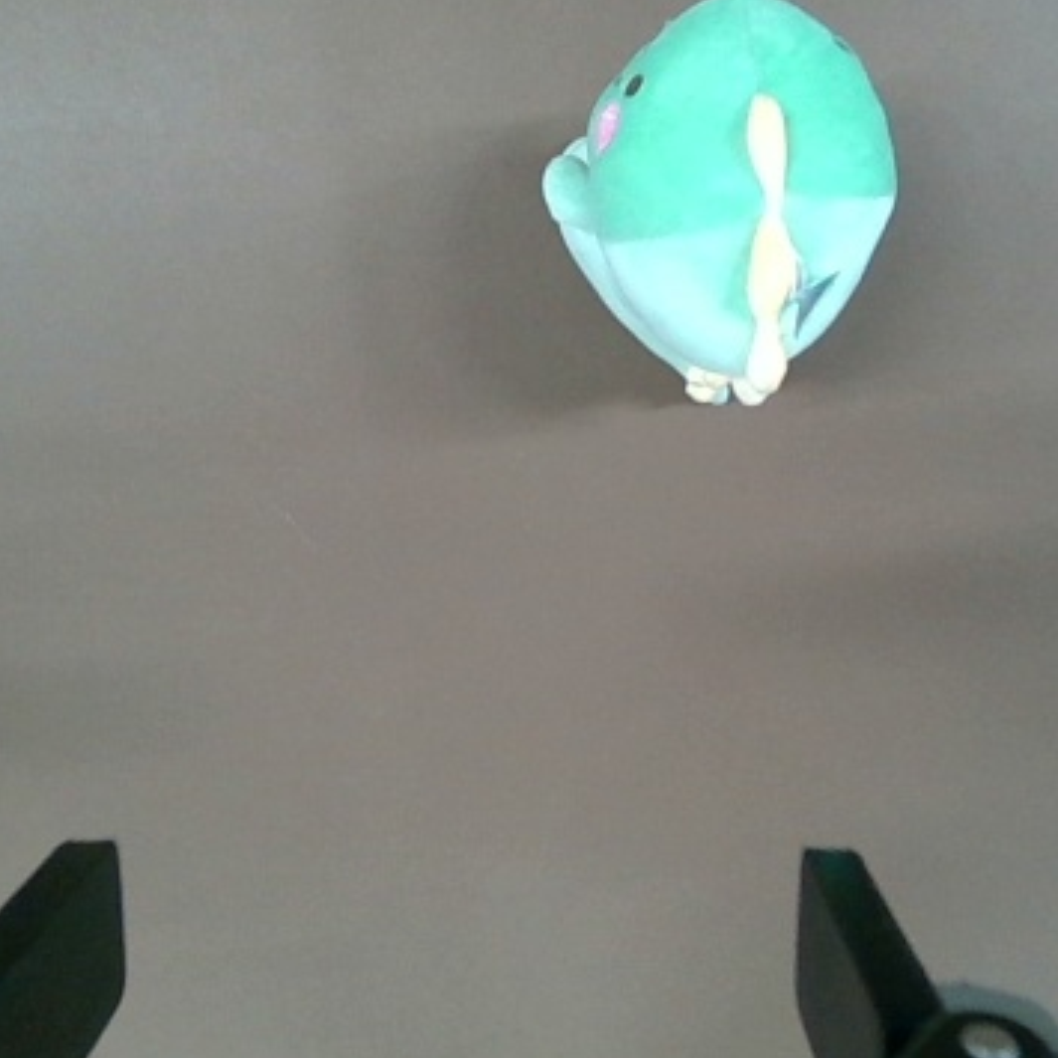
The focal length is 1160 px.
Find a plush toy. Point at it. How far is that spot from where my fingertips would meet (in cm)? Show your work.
Where the fingertips would meet: at (471, 877), depth ≈ 16.4 cm
Plush toy: at (722, 198), depth ≈ 36.3 cm
Ahead = object depth − fingertip depth = 36.3 − 16.4 = 19.9 cm
Right of the fingertips ≈ 6.6 cm
Down from the fingertips ≈ -14.1 cm
Distance = √(ahead² + right² + down²) = √(19.9² + 6.6² + (-14.1)²) = 25.3 cm
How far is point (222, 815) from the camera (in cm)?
60.4
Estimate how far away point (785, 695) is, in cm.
58.9
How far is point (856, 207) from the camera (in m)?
0.370
